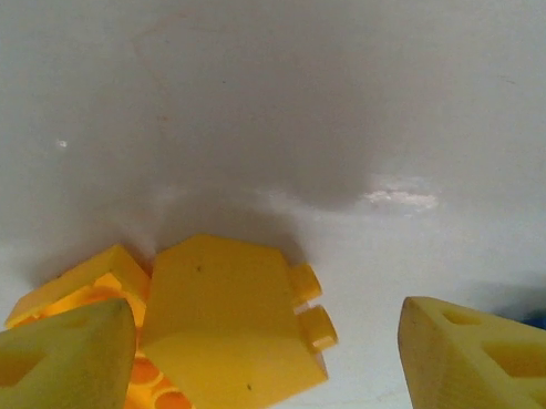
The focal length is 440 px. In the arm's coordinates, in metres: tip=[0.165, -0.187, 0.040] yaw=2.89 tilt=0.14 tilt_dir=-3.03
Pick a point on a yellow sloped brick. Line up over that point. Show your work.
Yellow sloped brick: pixel (225, 319)
Spot straight below the gripper: (265, 320)
Gap right in the picture ≈ -0.009 m
Gap up in the picture ≈ 0.005 m
Picture right, in the arm's axes = (cos(yaw), sin(yaw)) = (cos(2.89), sin(2.89)) = (-0.969, 0.249)
Picture up, in the arm's axes = (-sin(yaw), cos(yaw)) = (-0.249, -0.969)
Move = gap right × picture right + gap up × picture up = -0.009 × (-0.969, 0.249) + 0.005 × (-0.249, -0.969) = (0.007, -0.007) m
Goal = tip + move = (0.165, -0.187) + (0.007, -0.007) = (0.172, -0.194) m
Distance to move = √(0.007² + (-0.007)²) = 0.010 m
Already lined up (within 0.02 m)? 0.010 < 0.02, so yes
